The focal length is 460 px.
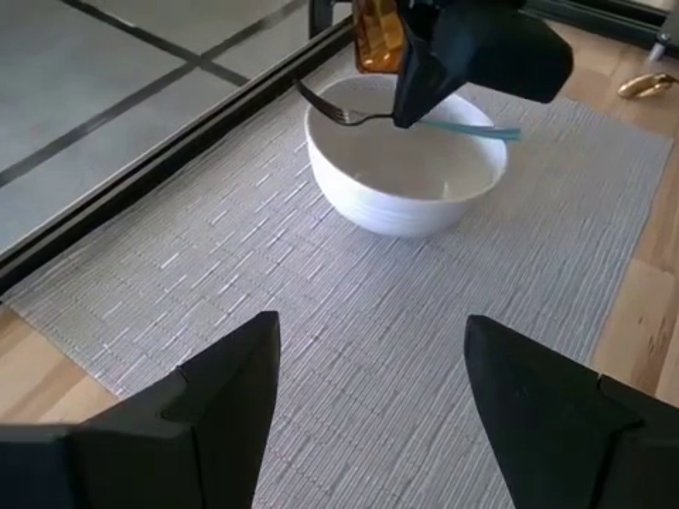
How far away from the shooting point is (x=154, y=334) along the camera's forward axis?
0.33 meters

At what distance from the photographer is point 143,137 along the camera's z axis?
209.9 cm

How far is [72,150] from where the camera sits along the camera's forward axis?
2029 millimetres

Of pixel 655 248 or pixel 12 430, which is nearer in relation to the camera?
pixel 12 430

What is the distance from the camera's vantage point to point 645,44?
2.030ft

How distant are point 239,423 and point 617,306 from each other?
1.213 ft

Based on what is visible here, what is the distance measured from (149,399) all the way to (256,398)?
0.02 metres

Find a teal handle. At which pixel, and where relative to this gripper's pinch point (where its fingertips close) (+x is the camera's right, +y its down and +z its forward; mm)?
[478, 130], offset (95, -114, 238)

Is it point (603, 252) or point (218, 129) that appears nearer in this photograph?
point (603, 252)

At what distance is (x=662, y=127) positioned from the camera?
1.678 feet

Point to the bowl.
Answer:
(408, 191)

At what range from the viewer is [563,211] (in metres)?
0.42

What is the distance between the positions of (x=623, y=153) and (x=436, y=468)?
1.288ft

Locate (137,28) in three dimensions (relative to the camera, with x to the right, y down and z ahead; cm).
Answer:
(-121.6, -136.0, 275.5)

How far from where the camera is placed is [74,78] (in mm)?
2396

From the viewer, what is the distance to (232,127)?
0.49 m

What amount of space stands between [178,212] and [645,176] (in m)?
0.46

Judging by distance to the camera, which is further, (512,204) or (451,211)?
(512,204)

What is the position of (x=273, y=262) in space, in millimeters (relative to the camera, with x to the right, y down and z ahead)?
(-54, 6, 379)
